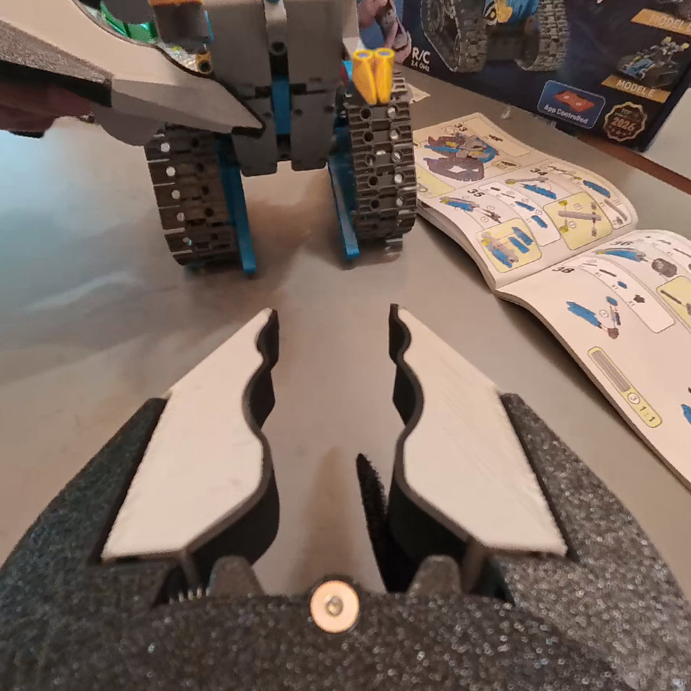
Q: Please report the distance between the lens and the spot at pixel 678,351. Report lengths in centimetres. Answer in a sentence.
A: In this image, the depth of the spot at pixel 678,351 is roughly 22.3 centimetres.
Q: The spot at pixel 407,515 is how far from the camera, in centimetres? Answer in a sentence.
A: The spot at pixel 407,515 has a depth from the camera of 7.2 centimetres.
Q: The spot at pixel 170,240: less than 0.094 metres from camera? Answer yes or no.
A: No
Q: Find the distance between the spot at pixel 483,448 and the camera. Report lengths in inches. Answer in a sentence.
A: The estimated depth of the spot at pixel 483,448 from the camera is 3.1 inches.
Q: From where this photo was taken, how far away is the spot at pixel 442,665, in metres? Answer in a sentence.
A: The camera is separated from the spot at pixel 442,665 by 0.046 metres.
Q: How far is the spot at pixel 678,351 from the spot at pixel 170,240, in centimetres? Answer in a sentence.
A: The straight-line distance between the spot at pixel 678,351 and the spot at pixel 170,240 is 29.3 centimetres.
